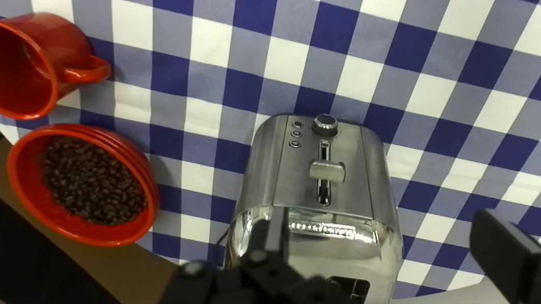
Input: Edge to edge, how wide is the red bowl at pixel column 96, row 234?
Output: It's about 15.8 centimetres across.
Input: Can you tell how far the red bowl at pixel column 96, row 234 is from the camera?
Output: 45.7 centimetres.
